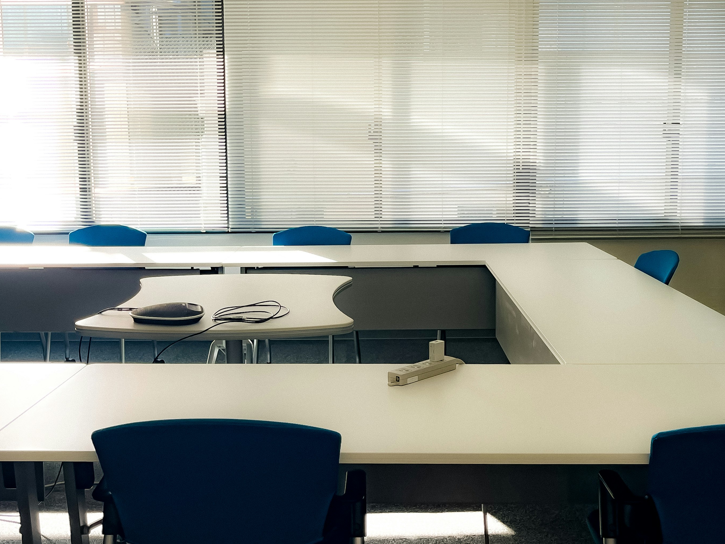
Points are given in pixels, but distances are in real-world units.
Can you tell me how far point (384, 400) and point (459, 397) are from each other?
0.19m

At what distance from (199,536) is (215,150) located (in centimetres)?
429

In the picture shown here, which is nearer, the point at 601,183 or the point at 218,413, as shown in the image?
the point at 218,413

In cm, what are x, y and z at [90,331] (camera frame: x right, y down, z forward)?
(-96, 21, 247)

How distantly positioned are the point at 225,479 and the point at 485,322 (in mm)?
2706

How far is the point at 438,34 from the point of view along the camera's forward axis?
5.12 meters

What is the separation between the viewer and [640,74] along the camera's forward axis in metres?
5.16

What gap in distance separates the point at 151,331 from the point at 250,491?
1.28 meters

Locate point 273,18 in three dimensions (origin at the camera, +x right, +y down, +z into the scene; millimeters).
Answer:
(-672, -1907, 5125)

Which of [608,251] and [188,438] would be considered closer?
[188,438]

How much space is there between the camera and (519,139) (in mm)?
5242

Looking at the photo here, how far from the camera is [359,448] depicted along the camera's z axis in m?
1.44

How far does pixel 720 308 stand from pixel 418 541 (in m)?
3.91

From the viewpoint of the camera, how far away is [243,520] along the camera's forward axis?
133cm

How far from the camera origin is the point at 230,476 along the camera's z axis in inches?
51.0

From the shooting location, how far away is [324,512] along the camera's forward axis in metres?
1.37

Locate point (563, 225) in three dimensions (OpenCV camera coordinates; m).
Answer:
(1.55, -0.36, 5.33)

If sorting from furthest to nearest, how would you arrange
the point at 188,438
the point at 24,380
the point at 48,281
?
the point at 48,281, the point at 24,380, the point at 188,438

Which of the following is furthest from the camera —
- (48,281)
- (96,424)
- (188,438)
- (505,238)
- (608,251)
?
(608,251)

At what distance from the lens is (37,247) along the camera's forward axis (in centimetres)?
430

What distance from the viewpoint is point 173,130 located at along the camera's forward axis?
208 inches

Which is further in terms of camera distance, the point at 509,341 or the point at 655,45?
the point at 655,45

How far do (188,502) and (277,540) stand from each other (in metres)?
0.18
